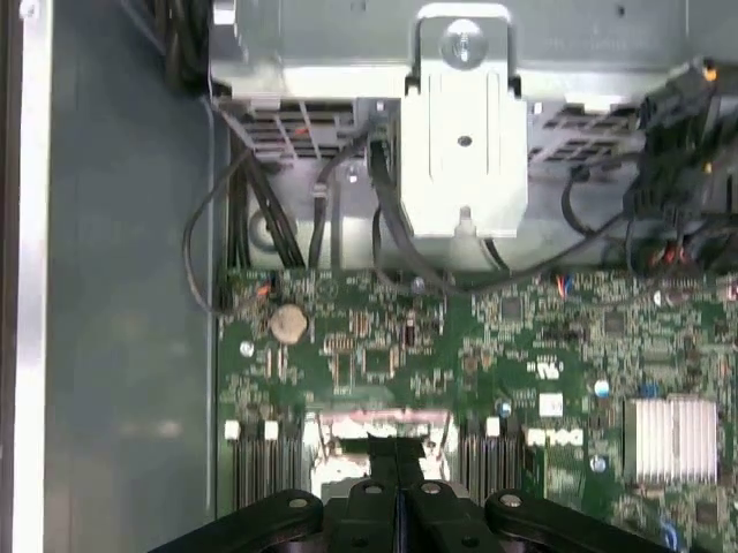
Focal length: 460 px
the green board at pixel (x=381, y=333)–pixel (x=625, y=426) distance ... 146 mm.
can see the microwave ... No.
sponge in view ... No.
